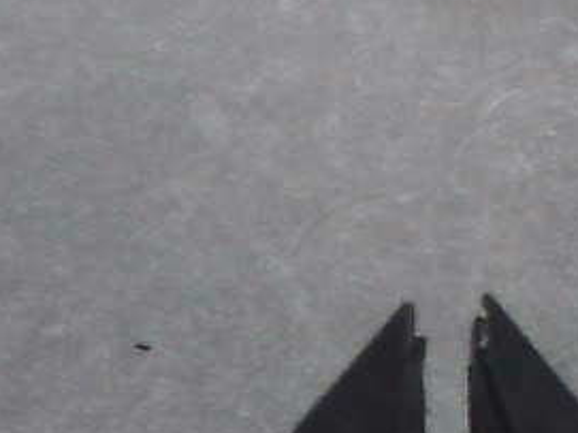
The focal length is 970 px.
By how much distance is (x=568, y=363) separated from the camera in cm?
26.8

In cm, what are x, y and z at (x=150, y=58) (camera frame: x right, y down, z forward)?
(-5.2, -5.9, 37.2)

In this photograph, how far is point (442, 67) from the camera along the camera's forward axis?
38.2cm

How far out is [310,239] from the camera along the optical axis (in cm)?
30.1

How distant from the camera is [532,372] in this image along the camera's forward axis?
10.5 cm

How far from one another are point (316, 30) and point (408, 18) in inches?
1.70

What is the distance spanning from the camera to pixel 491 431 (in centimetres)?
9.6

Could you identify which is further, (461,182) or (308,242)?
(461,182)

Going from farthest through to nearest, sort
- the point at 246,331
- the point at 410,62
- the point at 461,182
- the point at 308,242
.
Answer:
1. the point at 410,62
2. the point at 461,182
3. the point at 308,242
4. the point at 246,331

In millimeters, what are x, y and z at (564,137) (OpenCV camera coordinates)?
(102, -28, 351)

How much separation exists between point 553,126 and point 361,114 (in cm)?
7.3

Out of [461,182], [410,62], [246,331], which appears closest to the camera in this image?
[246,331]

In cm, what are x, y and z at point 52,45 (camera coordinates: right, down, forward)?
(-8.7, -6.4, 37.3)

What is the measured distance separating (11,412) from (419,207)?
0.133 meters

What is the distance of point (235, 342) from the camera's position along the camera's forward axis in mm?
270

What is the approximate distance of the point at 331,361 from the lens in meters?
0.266

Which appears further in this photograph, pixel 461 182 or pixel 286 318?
pixel 461 182

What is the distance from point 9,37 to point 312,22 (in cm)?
11.5

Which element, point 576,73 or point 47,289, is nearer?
point 47,289

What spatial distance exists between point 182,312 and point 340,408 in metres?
0.181

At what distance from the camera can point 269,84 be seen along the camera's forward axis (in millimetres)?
364

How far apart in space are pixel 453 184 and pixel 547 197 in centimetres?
3.3

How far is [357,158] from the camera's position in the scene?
1.092 ft
